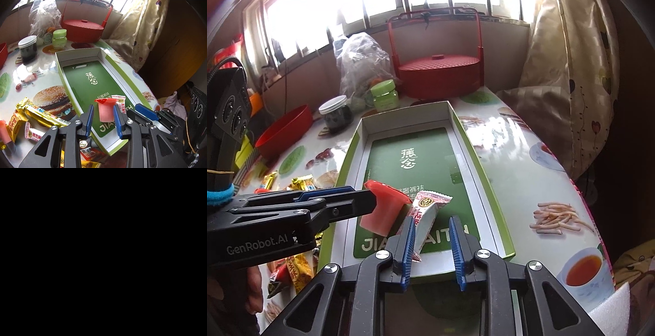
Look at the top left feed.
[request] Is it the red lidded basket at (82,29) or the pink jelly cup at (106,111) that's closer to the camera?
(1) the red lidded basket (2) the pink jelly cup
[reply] (2) the pink jelly cup
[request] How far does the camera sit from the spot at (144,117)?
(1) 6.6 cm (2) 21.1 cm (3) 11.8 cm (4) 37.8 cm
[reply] (3) 11.8 cm
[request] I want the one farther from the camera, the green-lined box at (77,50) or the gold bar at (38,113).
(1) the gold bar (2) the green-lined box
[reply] (2) the green-lined box
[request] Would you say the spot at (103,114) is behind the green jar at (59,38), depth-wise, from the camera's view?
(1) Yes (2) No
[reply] (2) No
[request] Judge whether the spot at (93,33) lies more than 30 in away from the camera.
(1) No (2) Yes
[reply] (1) No
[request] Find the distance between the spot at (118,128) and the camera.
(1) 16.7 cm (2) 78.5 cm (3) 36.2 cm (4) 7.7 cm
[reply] (4) 7.7 cm
